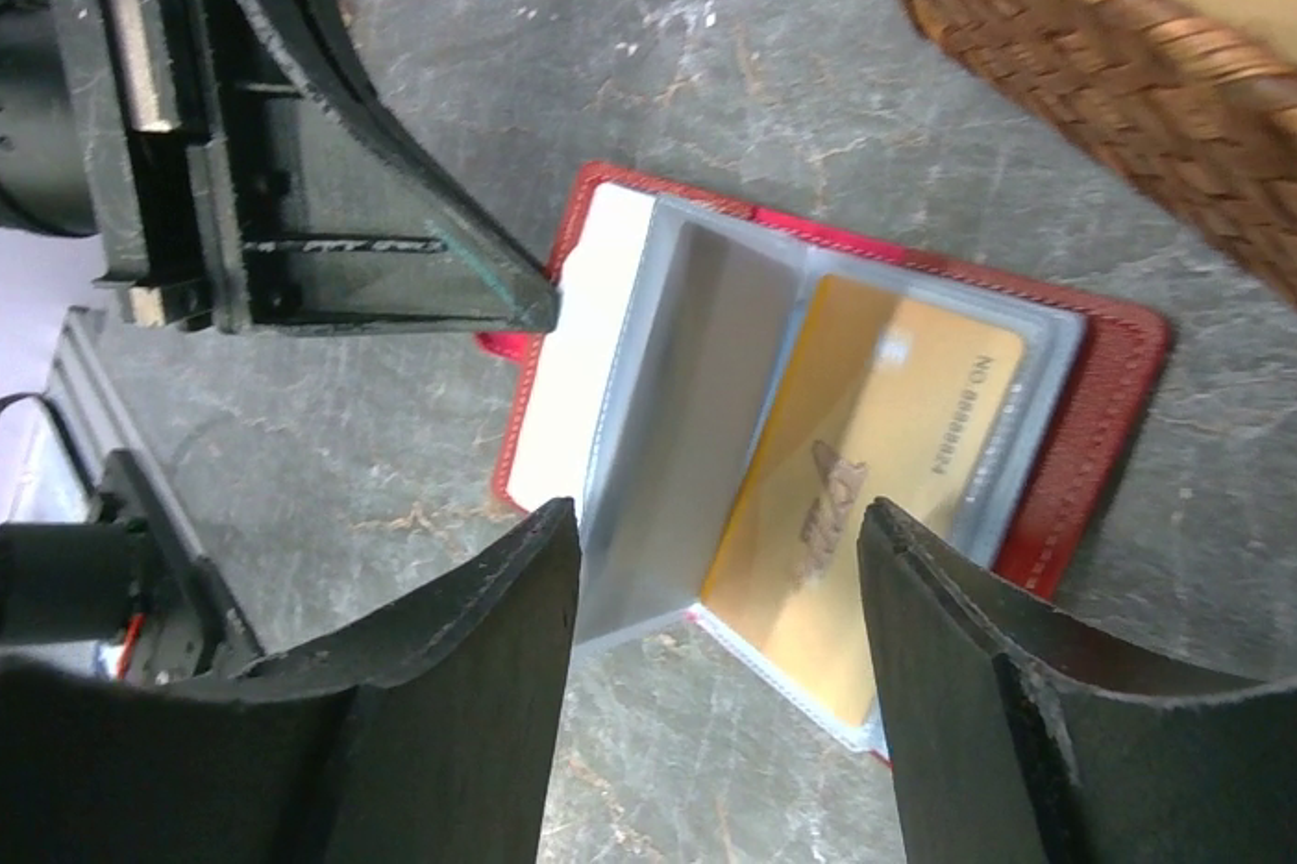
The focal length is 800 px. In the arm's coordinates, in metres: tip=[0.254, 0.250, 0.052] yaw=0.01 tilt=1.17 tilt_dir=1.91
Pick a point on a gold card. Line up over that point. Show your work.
Gold card: pixel (890, 393)
Where the gripper would land: (812, 519)
Offset right in the picture ~ 0.020 m
Offset up in the picture ~ 0.026 m
Picture right, in the arm's axes = (cos(yaw), sin(yaw)) = (cos(0.01), sin(0.01)) = (1.000, 0.010)
Picture up, in the arm's axes = (-sin(yaw), cos(yaw)) = (-0.010, 1.000)
Move = offset right * picture right + offset up * picture up = 0.020 * (1.000, 0.010) + 0.026 * (-0.010, 1.000) = (0.020, 0.026) m
Target = tip + move = (0.254, 0.250) + (0.020, 0.026) = (0.274, 0.276) m
Distance to move = sqrt(0.020**2 + 0.026**2) = 0.033 m
Lined up before moving (within 0.02 m)? 0.033 >= 0.02, so no
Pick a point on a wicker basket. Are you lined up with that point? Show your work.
Wicker basket: pixel (1103, 76)
Where the gripper would land: (812, 519)
Offset right in the picture ~ 0.074 m
Offset up in the picture ~ 0.055 m
Picture right, in the arm's axes = (cos(yaw), sin(yaw)) = (cos(0.01), sin(0.01)) = (1.000, 0.010)
Picture up, in the arm's axes = (-sin(yaw), cos(yaw)) = (-0.010, 1.000)
Move = offset right * picture right + offset up * picture up = 0.074 * (1.000, 0.010) + 0.055 * (-0.010, 1.000) = (0.073, 0.056) m
Target = tip + move = (0.254, 0.250) + (0.073, 0.056) = (0.327, 0.306) m
Distance to move = sqrt(0.073**2 + 0.056**2) = 0.092 m
Lined up (within 0.02 m)? 0.092 >= 0.02, so no
